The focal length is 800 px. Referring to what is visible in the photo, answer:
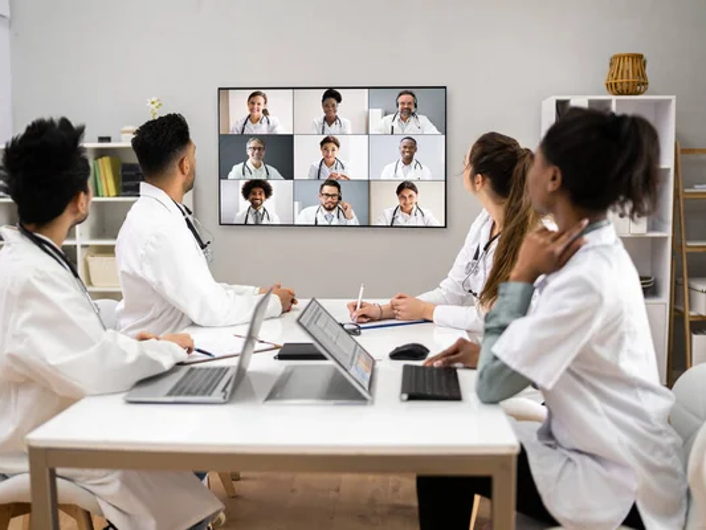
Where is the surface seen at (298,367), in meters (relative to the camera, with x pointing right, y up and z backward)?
(-0.14, -0.26, -2.00)

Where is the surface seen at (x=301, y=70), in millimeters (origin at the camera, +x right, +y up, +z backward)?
(-308, 1158, -4773)

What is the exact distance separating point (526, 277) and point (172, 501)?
954 mm

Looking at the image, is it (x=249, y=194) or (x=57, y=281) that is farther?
(x=249, y=194)

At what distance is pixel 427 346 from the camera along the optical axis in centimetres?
227

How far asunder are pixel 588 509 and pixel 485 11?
3.69 m

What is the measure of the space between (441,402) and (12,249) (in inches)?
41.3

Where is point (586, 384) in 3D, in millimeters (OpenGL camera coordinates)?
(469, -241, -1618)

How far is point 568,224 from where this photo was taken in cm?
171

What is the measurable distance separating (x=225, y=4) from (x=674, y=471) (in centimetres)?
395

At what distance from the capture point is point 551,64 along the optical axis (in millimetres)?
4700

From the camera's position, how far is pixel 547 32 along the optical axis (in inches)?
185

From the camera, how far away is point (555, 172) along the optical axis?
1662 millimetres

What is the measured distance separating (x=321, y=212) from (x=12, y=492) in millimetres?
3071

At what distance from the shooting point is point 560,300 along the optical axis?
61.5 inches

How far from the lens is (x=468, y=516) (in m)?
1.88

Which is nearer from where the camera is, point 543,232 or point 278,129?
point 543,232

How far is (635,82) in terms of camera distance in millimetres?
4417

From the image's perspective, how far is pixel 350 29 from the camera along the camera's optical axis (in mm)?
4727

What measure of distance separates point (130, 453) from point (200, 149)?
3.60m

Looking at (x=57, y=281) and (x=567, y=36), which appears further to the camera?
(x=567, y=36)
